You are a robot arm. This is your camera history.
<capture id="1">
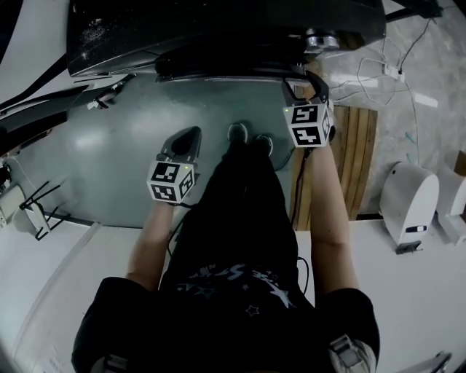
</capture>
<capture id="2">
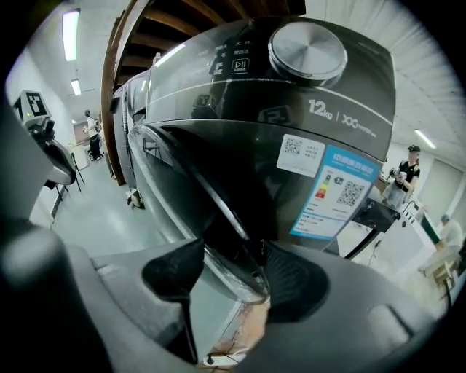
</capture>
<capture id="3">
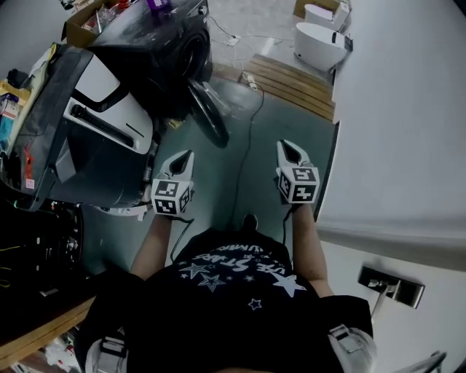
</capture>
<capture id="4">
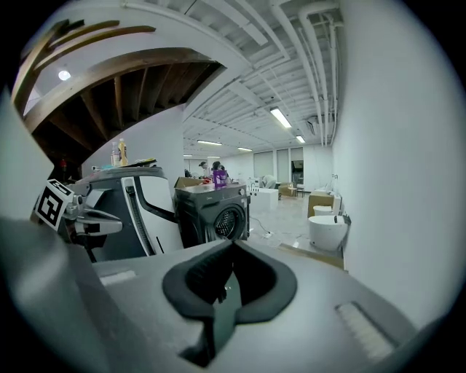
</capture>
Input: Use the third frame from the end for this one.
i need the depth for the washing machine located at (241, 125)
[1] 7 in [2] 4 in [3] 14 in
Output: 2
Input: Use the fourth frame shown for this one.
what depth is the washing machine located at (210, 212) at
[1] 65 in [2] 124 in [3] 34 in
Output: 3
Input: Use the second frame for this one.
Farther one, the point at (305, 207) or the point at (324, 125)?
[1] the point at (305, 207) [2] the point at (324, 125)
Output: 1
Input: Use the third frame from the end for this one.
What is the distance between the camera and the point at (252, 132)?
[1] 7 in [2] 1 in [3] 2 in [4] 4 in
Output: 4
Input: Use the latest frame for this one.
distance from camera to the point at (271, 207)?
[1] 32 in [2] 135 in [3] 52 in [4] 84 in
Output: 2
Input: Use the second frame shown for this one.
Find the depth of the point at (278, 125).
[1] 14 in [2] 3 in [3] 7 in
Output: 2
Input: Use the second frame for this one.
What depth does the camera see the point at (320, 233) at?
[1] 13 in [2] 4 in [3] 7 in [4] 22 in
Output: 2
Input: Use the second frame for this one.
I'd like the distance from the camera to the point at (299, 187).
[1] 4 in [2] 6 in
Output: 1
